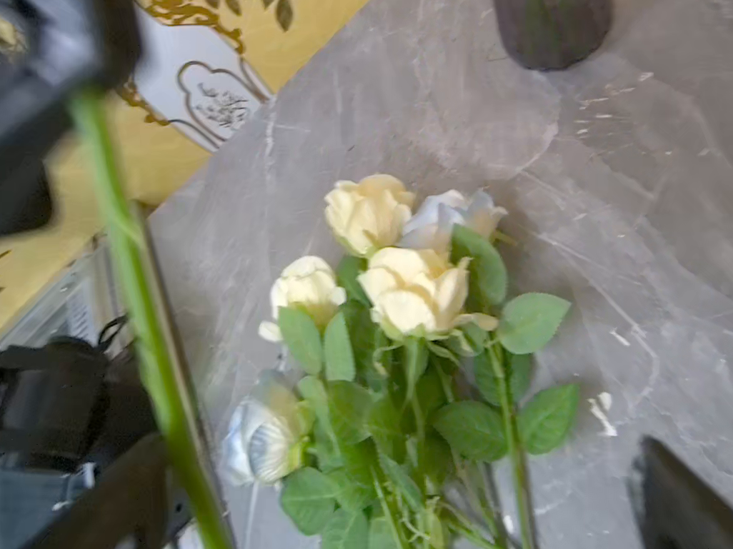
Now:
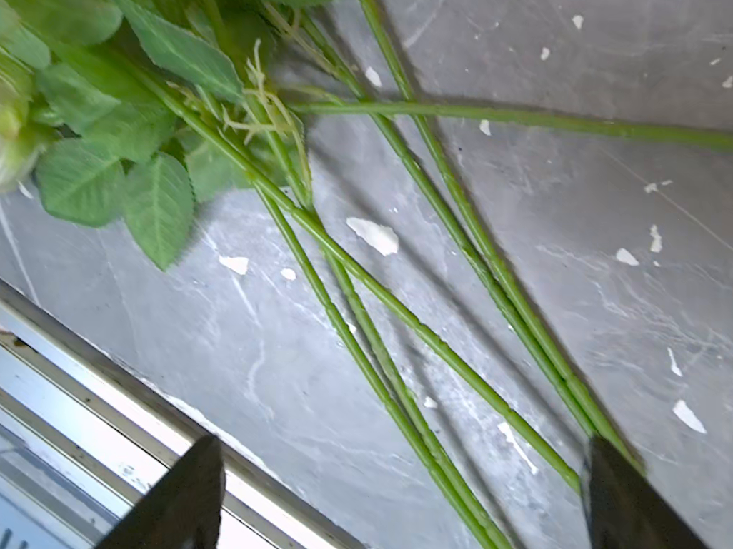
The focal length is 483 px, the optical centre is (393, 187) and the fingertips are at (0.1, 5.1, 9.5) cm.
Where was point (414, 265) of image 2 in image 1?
out of view
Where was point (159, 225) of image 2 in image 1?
out of view
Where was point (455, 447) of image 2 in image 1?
out of view
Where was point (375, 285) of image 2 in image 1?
out of view
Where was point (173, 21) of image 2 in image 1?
[396, 452]
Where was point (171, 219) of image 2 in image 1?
out of view
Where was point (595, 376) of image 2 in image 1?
out of view
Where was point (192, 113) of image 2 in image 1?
[387, 499]
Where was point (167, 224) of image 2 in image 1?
out of view
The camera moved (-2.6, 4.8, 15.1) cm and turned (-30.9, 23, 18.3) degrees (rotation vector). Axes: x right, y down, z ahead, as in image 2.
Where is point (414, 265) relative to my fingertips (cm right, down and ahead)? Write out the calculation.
In image 1: out of view, so can't triangulate
Depth by eye ≈ 22.2 cm
Right of the camera ≈ 0.9 cm
Down from the camera ≈ 3.4 cm
From the fingertips = (right, down, depth) - fingertips = (0.9, 3.4, 22.2) - (0.1, 5.1, 9.5) = (0.8, -1.7, 12.7) cm
Between the fingers? no
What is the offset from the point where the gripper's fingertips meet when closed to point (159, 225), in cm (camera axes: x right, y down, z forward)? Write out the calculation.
In image 1: out of view, so can't triangulate
Depth by eye ≈ 22.6 cm
Right of the camera = (x - centre x) × depth / focal length = (159 - 393) × 22.6 / 483 = -10.9 cm
Down from the camera = (y - centre y) × depth / focal length = (225 - 187) × 22.6 / 483 = 1.8 cm
From the fingertips = (right, down, depth) - fingertips = (-10.9, 1.8, 22.6) - (0.1, 5.1, 9.5) = (-11.0, -3.3, 13.1) cm
Between the fingers? no
